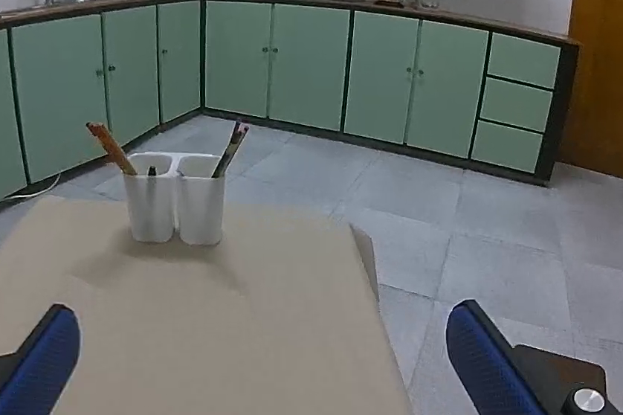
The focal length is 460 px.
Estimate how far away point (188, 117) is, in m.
2.88
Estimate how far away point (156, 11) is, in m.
2.30
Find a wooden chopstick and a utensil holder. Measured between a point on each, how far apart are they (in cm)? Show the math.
Wooden chopstick: at (107, 140), depth ≈ 58.0 cm
Utensil holder: at (198, 193), depth ≈ 64.7 cm
Offset in the image plane ≈ 13.5 cm
Depth offset = 64.7 − 58.0 = 6.7 cm
Distance = √(offset in the image plane² + depth offset²) = √(13.5² + 6.7²) = 15.1 cm
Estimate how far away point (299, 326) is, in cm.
54.6
